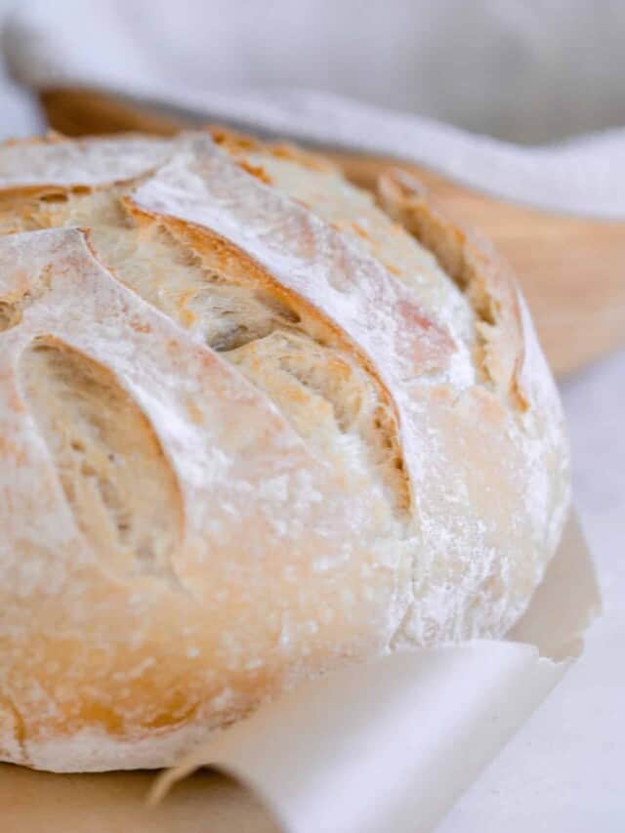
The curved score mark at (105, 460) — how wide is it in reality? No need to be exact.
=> 24 mm.
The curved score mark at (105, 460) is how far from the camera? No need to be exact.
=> 411 mm.
